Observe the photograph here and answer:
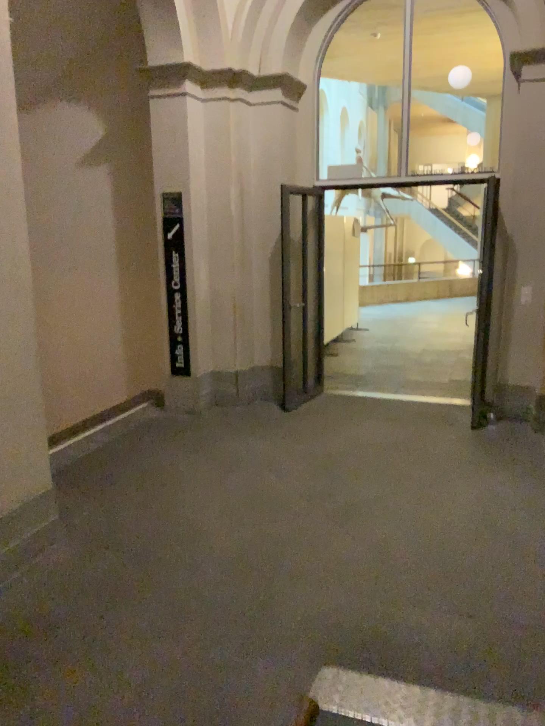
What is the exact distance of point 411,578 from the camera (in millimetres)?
3070

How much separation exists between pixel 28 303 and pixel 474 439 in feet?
11.8

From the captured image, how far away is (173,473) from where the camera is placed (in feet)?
14.5

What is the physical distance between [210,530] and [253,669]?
46.9 inches

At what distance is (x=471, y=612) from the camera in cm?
280

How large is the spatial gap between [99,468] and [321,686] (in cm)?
269

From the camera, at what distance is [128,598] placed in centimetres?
294

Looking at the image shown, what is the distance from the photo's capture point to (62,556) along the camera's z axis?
130 inches

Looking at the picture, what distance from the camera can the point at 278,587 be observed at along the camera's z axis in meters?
3.01

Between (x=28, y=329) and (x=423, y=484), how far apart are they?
2.72 m

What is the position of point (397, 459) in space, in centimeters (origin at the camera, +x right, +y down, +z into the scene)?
(95, 75, 463)

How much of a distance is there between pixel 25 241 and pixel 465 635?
284cm

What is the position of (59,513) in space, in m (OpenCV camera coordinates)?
(-1.33, 0.95, 3.77)

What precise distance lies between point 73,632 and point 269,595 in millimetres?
906

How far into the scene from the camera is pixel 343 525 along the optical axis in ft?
11.9

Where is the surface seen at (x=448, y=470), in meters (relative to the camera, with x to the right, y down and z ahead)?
(1.27, 0.80, 4.39)

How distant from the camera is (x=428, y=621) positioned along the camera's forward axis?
274 cm

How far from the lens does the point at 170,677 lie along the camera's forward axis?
241 cm
